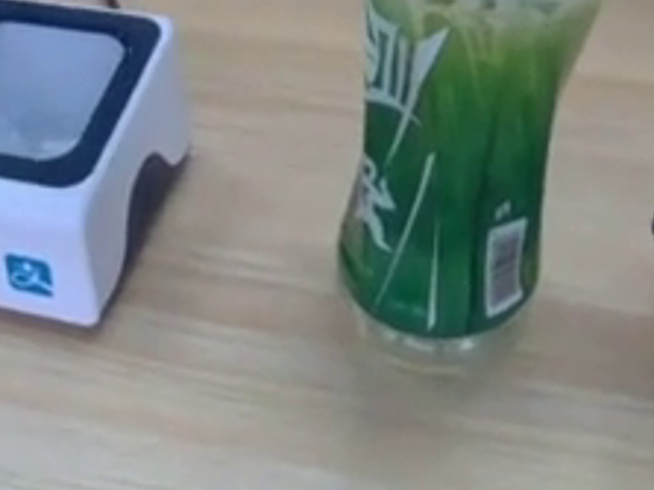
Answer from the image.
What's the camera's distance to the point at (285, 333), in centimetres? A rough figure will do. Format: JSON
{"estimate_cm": 39}
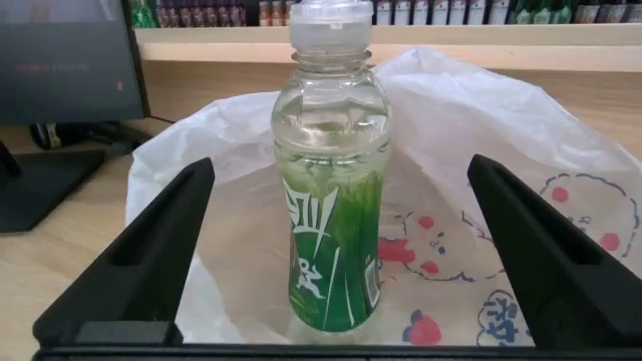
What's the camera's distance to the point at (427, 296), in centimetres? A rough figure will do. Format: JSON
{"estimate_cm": 29}
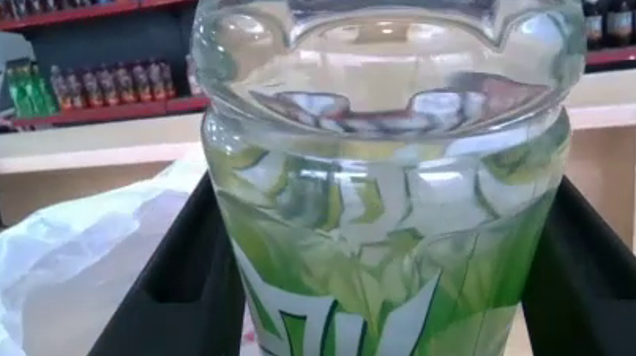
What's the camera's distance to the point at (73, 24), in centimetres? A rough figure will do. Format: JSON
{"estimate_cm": 222}
